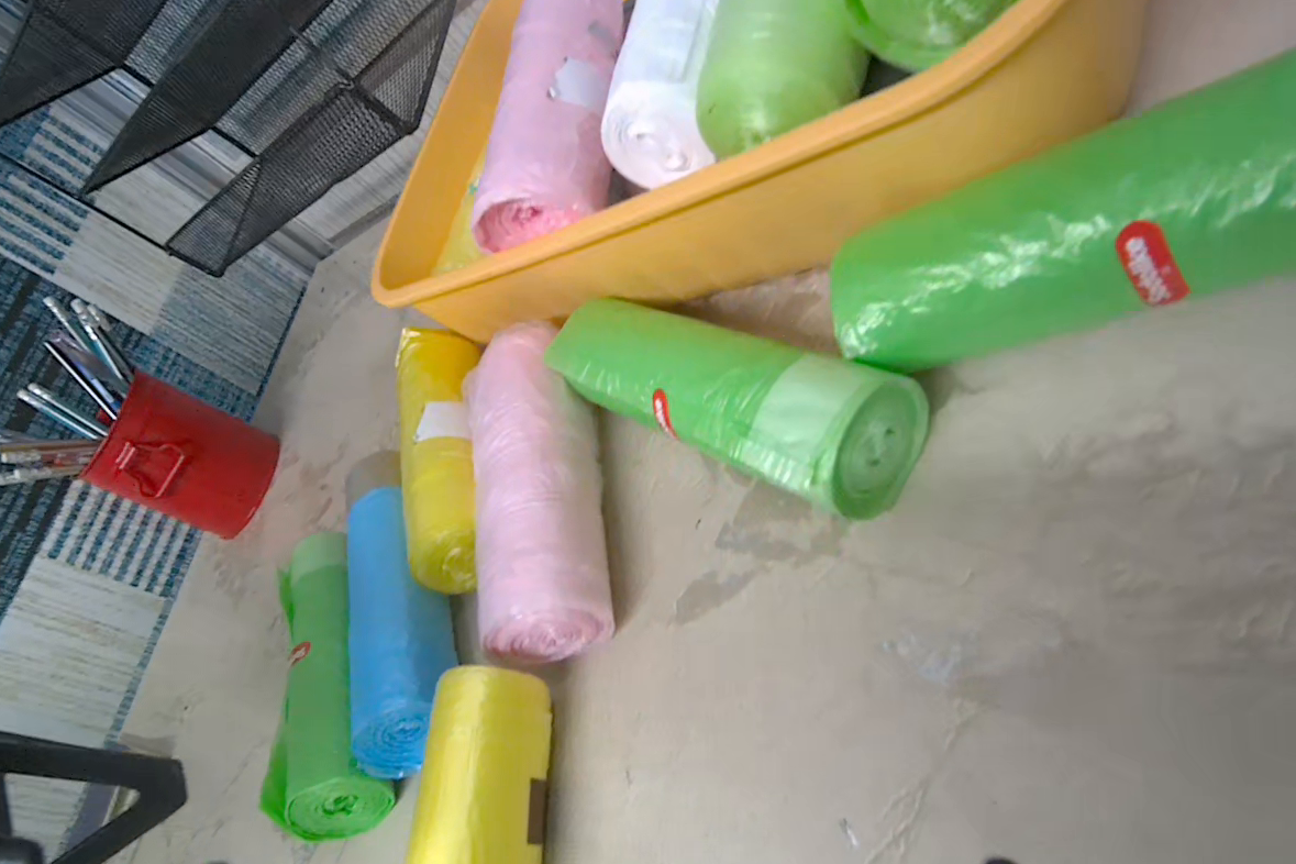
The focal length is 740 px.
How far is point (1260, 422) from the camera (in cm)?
17.5
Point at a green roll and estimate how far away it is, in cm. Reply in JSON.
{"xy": [823, 424], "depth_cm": 20.8}
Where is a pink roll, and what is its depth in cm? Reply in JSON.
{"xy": [544, 598], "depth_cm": 26.4}
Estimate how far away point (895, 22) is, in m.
0.21
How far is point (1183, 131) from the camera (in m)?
0.17
